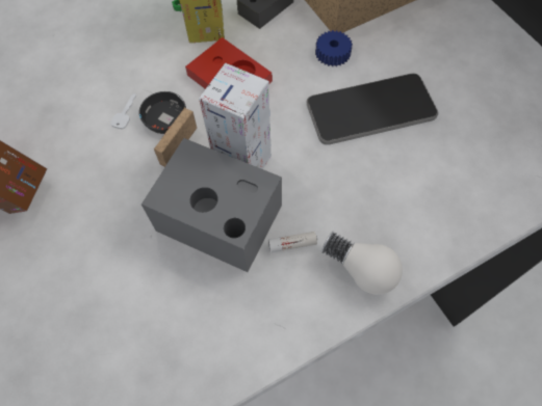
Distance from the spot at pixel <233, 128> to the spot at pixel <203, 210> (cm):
9.3 centimetres
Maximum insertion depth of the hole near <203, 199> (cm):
2.4 centimetres
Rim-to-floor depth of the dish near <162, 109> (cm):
1.3 centimetres
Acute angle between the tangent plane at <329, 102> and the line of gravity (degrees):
90 degrees
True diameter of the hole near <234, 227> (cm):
2.1 centimetres
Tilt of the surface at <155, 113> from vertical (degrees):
90 degrees
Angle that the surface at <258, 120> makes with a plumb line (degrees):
0 degrees
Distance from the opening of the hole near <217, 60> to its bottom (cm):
0.4 centimetres
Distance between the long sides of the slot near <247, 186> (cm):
1.0 centimetres
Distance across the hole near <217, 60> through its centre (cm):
1.3 centimetres
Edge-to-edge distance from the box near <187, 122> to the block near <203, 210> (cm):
2.7 centimetres
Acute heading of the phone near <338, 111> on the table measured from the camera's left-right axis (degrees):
15 degrees
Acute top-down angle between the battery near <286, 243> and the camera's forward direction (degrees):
82 degrees
